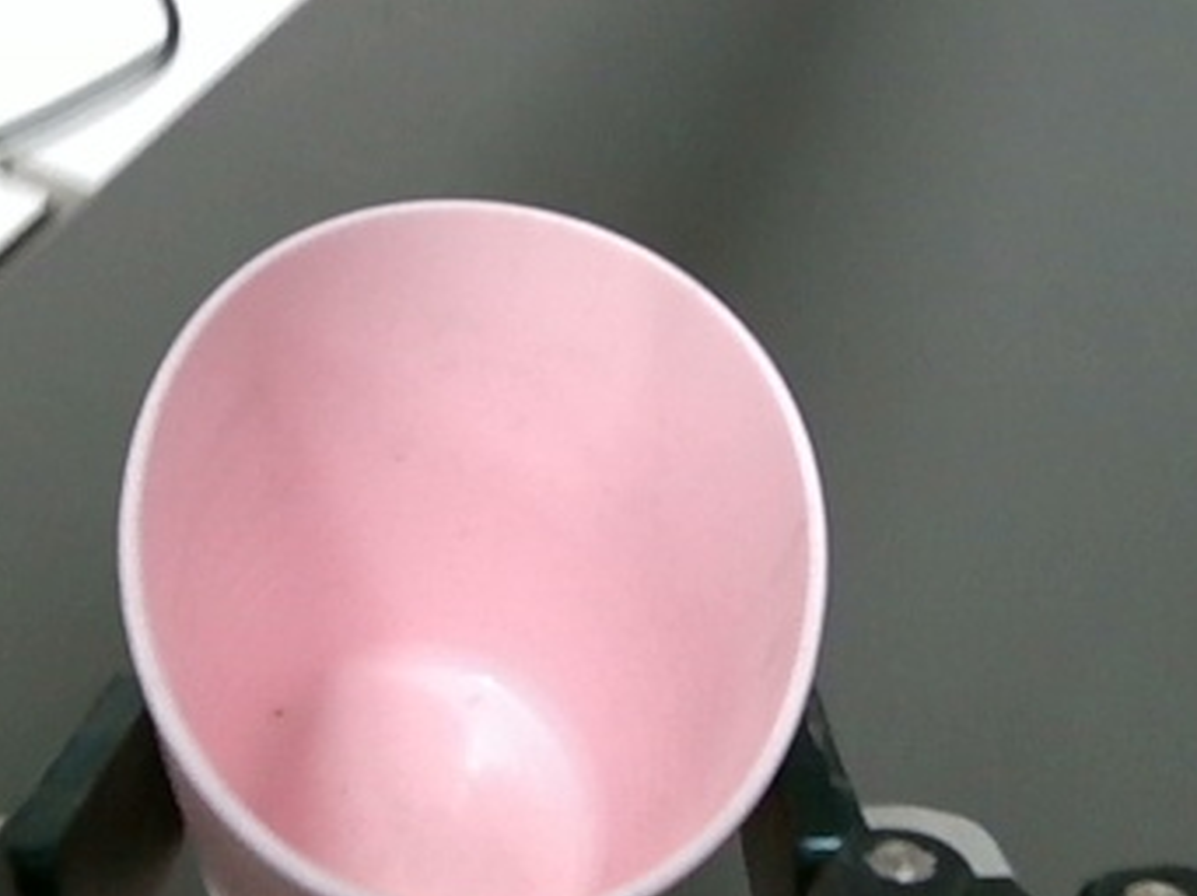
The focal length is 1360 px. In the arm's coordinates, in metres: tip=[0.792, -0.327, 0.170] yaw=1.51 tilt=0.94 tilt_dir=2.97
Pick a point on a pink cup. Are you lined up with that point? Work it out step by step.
Pink cup: pixel (467, 579)
Where the gripper would land, going straight down: (448, 857)
Error right in the picture ~ -0.001 m
Error up in the picture ~ 0.028 m
Picture right, in the arm's axes = (cos(yaw), sin(yaw)) = (cos(1.51), sin(1.51)) = (0.061, 0.998)
Picture up, in the arm's axes = (-sin(yaw), cos(yaw)) = (-0.998, 0.061)
Move = error right * picture right + error up * picture up = -0.001 * (0.061, 0.998) + 0.028 * (-0.998, 0.061) = (-0.028, 0.001) m
Goal = tip + move = (0.792, -0.327) + (-0.028, 0.001) = (0.764, -0.326) m
Length of the move = sqrt((-0.028)**2 + 0.001**2) = 0.028 m
Lined up (within 0.02 m)? 0.028 >= 0.02, so no
